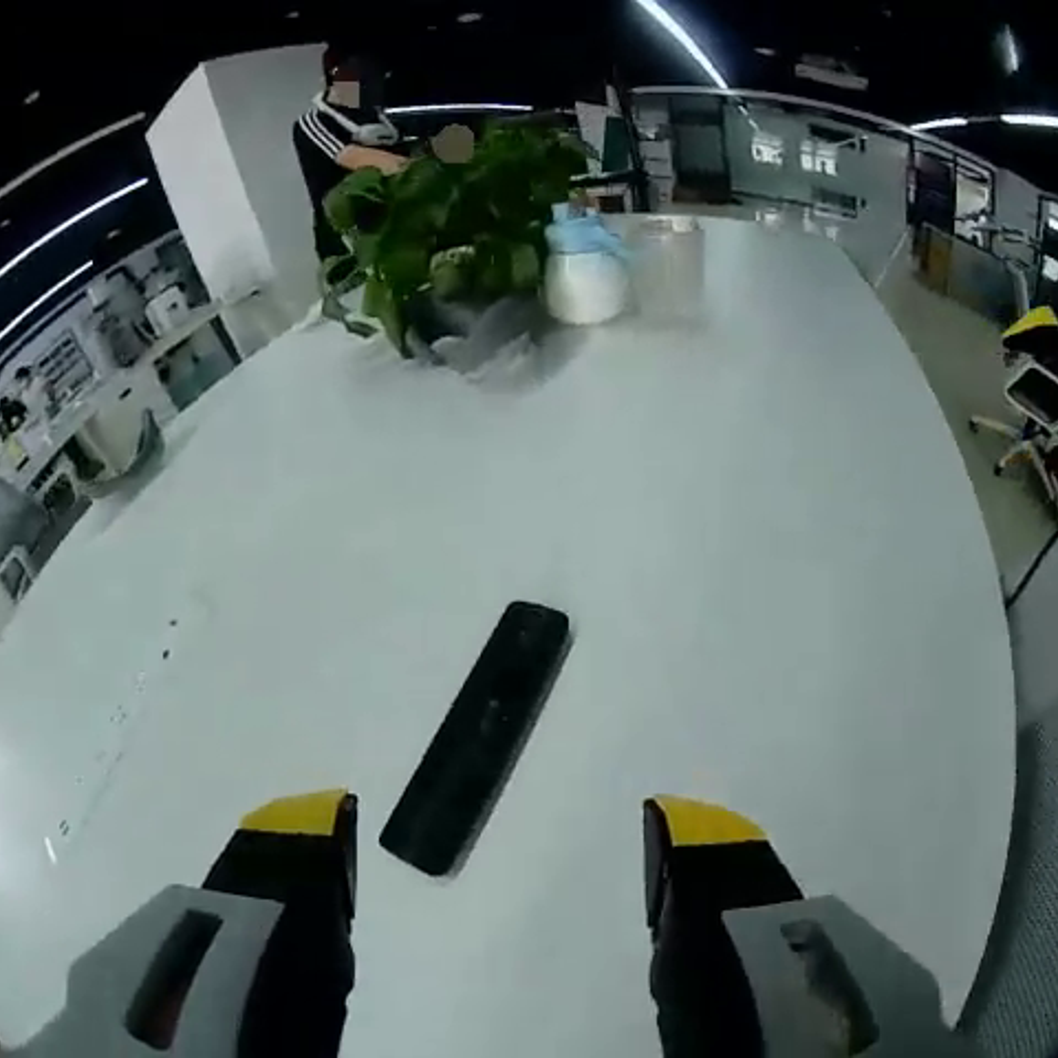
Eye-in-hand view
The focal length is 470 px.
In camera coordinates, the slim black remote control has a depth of 22.5 centimeters.
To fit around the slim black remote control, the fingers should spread 4.3 centimeters.
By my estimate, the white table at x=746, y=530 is 27.8 centimeters from the camera.
